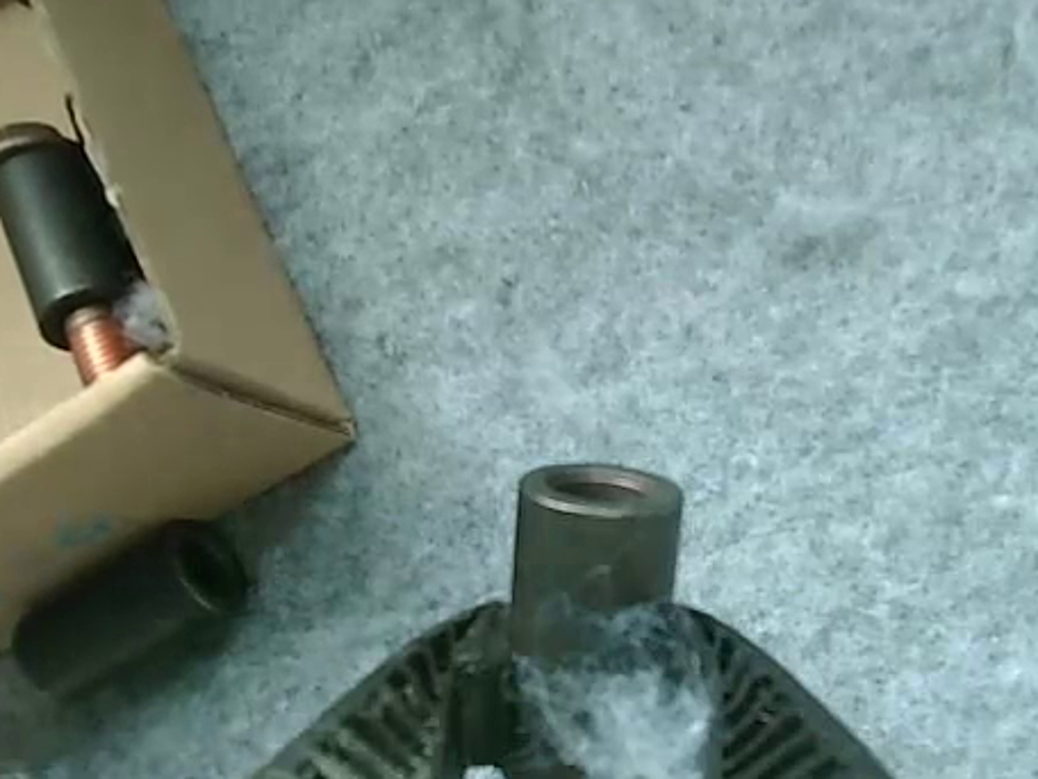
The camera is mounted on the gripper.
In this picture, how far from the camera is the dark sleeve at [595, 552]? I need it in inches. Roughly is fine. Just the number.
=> 4
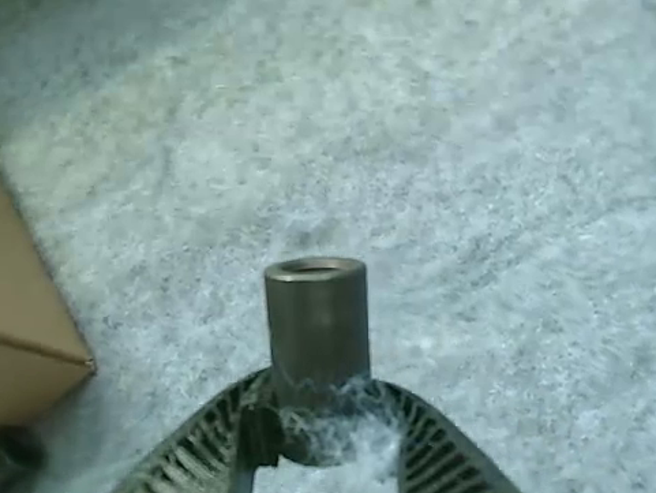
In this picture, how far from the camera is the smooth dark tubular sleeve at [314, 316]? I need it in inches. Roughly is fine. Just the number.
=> 4
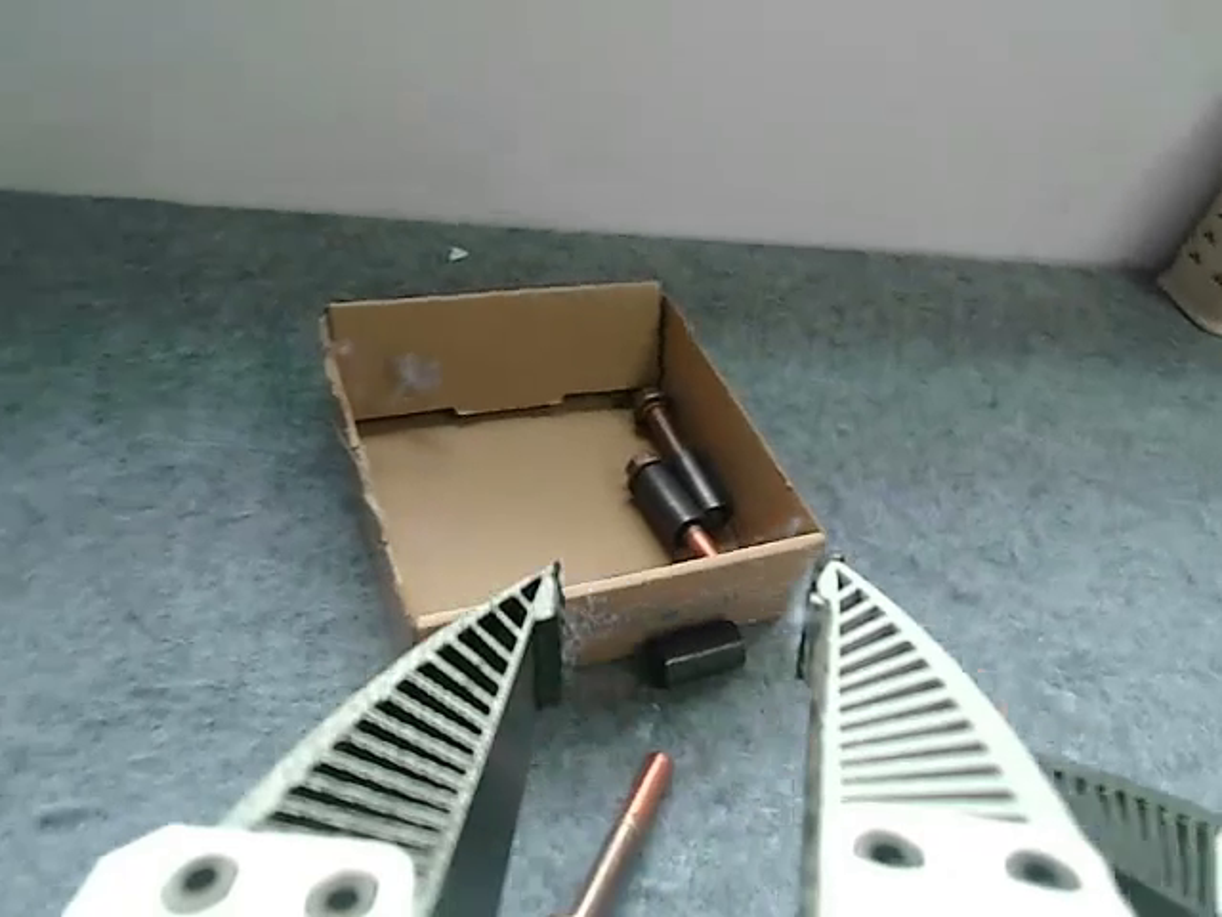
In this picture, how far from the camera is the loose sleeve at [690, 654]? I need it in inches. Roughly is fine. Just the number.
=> 12
